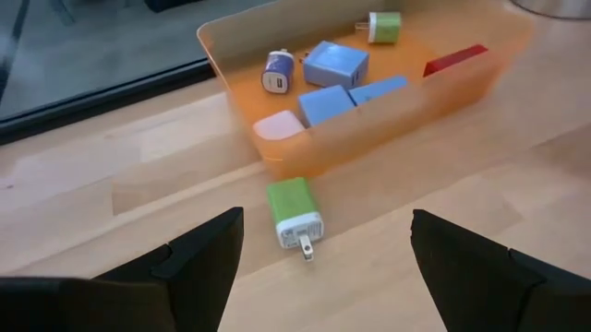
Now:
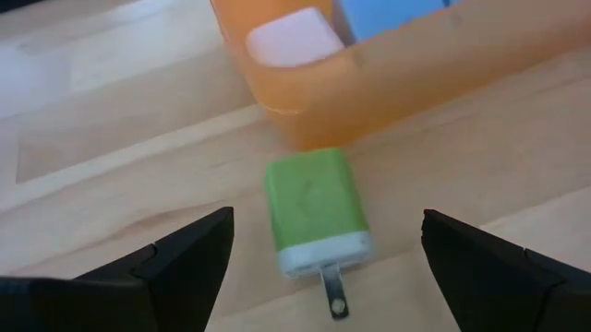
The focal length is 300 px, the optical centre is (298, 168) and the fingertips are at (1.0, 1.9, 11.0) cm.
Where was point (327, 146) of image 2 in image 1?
[298, 176]
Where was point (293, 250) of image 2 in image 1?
[282, 222]
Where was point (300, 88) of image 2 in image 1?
[283, 149]
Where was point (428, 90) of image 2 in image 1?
[349, 148]
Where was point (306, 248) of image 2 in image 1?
[288, 221]
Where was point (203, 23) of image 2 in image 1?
[218, 119]
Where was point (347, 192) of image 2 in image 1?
[308, 195]
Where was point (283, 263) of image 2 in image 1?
[277, 231]
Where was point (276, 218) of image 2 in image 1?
[272, 210]
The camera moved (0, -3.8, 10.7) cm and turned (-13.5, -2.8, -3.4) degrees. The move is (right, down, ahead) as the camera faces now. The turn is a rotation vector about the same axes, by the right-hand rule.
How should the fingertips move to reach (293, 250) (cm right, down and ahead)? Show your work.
Same point in image 1: (282, 222)
Lens distortion: small
With the camera's turn undone = (282, 222) rotated by (13.5, 2.8, 3.4) degrees = (296, 150)
Disparity in y = 150 - 250 = -100 px
Pixels from centre = 150 - 168 = -18 px
Depth = (focal length × move down - pixels from centre × move ahead) / disparity = (300 × (-3.8) - (-18) × 10.7) / (-100) = (-1140 - (-192.6)) / (-100) = -947.4 / (-100) = 9.5 cm
Right of the camera = (x - centre x) × depth / focal length = (293 - 298) × 9.5 / 300 = -0.2 cm
Down from the camera = (y - centre y) × depth / focal length = (250 - 168) × 9.5 / 300 = 2.6 cm
From the fingertips = (right, down, depth) - fingertips = (-0.2, 2.6, 9.5) - (1.0, 1.9, 11.0) = (-1.2, 0.7, -1.5) cm
Between the fingers? yes
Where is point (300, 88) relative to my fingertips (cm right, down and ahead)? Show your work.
Same point in image 1: (283, 149)
Lens distortion: small, but the shift is too small to rely on once the turn is undone
Depth by eye ≈ 9.5 cm
Right of the camera = (x - centre x) × depth / focal length = (300 - 298) × 9.5 / 300 = 0.1 cm
Down from the camera = (y - centre y) × depth / focal length = (88 - 168) × 9.5 / 300 = -2.5 cm
From the fingertips = (right, down, depth) - fingertips = (0.1, -2.5, 9.5) - (1.0, 1.9, 11.0) = (-0.9, -4.4, -1.5) cm
Between the fingers? no
